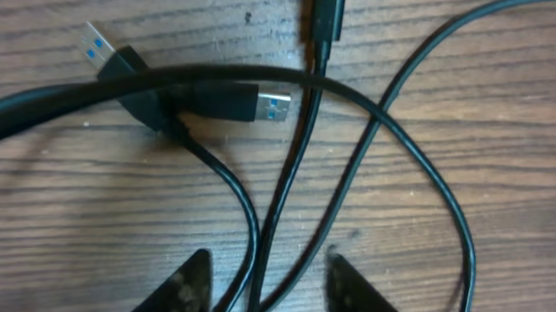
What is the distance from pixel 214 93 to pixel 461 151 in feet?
0.388

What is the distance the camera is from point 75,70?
12.1 centimetres

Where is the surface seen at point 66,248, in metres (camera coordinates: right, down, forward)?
(-0.088, 0.039, 0.133)

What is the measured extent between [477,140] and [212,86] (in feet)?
0.414

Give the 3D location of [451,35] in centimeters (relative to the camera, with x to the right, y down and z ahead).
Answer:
(7.7, -5.3, 14.3)

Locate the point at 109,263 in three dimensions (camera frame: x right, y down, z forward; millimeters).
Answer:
(-72, 46, 137)

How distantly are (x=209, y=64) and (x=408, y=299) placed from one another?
0.150 m

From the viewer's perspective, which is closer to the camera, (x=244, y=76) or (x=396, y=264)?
(x=244, y=76)

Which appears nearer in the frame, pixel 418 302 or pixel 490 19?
pixel 490 19

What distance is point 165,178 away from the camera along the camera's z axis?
0.134 meters

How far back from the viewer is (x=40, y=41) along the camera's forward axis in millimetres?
117

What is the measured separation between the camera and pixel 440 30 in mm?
141

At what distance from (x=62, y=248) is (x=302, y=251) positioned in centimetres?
10.3

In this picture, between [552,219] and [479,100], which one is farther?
[552,219]

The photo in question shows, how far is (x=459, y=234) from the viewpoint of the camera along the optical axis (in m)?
0.164

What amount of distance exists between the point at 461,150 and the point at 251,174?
10.1 centimetres

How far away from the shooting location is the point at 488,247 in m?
0.168

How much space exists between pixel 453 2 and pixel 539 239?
5.20 inches

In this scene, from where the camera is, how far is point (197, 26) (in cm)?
12.5

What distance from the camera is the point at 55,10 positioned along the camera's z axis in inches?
4.57

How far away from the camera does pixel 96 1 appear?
11.8 centimetres

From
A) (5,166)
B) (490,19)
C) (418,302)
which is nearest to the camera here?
(5,166)

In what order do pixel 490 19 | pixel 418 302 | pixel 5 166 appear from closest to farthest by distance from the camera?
1. pixel 5 166
2. pixel 490 19
3. pixel 418 302
